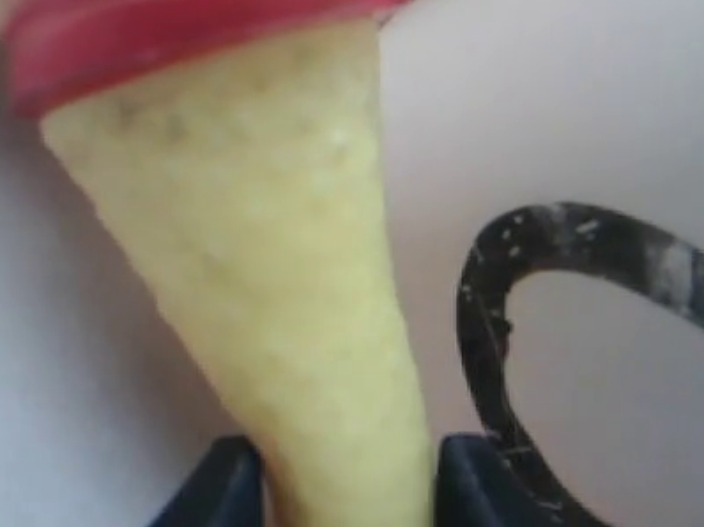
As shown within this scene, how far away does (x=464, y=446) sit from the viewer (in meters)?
0.110

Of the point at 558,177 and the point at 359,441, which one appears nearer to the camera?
the point at 359,441

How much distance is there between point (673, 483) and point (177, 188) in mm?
84

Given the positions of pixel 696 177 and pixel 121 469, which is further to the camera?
pixel 121 469

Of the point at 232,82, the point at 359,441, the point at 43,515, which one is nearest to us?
the point at 232,82

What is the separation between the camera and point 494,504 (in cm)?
9.4

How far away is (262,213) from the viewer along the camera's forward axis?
8.5 cm

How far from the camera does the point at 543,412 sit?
13.7cm

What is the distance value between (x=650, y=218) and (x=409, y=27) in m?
0.056

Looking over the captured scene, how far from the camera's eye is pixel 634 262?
0.116 m

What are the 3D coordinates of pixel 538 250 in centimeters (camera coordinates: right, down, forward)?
(2.7, -0.2, 12.6)

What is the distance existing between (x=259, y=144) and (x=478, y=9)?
6.4 cm

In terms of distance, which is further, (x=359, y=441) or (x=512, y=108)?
(x=512, y=108)

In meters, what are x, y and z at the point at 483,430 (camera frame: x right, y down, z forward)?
(0.022, 0.028, 0.146)

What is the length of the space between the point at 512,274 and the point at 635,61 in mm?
36

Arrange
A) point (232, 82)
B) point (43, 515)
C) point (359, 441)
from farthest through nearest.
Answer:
point (43, 515), point (359, 441), point (232, 82)

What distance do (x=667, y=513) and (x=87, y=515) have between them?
0.083 m

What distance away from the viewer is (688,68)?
4.10 inches

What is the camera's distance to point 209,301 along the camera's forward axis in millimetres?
91

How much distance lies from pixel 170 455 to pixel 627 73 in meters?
0.086

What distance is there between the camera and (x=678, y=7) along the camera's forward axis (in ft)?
0.344

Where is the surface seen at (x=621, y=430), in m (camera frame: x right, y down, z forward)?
(0.039, 0.024, 0.128)

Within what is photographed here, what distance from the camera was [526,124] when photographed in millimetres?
123
